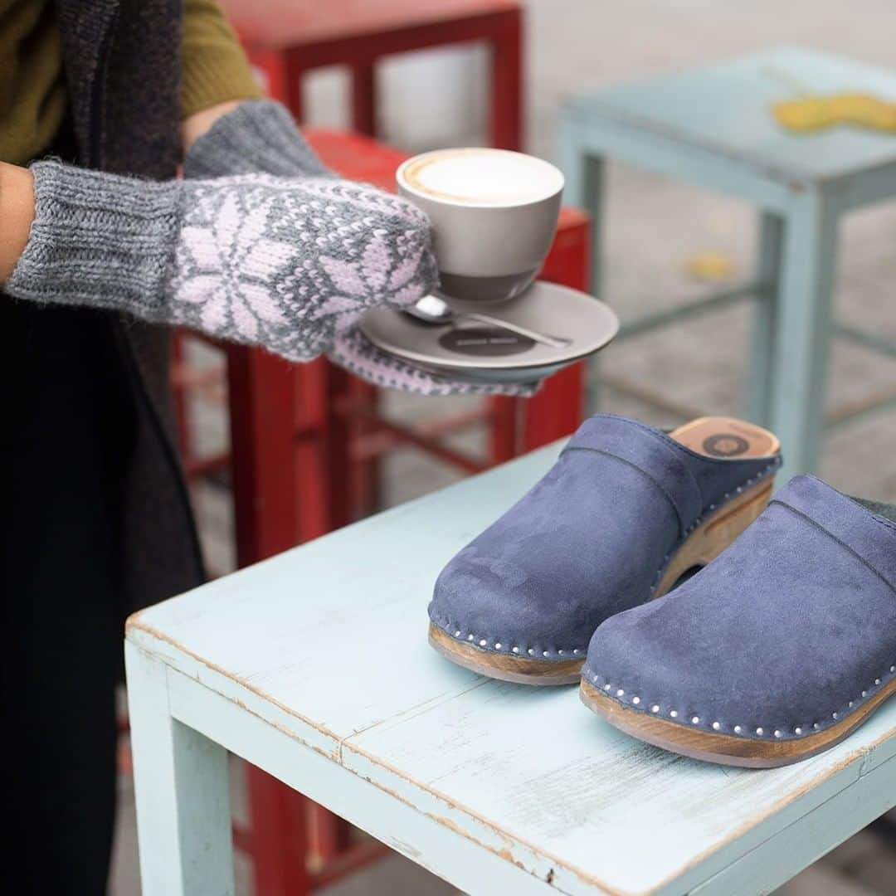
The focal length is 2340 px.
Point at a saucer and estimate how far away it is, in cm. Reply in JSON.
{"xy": [495, 343], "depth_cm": 141.3}
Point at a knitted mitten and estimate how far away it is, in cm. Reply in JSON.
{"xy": [297, 158], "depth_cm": 151.5}
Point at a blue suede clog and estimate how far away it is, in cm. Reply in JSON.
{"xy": [598, 540], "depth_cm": 124.1}
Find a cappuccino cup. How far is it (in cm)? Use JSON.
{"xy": [485, 217], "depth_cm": 134.2}
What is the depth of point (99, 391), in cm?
157.2
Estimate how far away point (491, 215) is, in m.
1.343
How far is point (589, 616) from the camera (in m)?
1.223
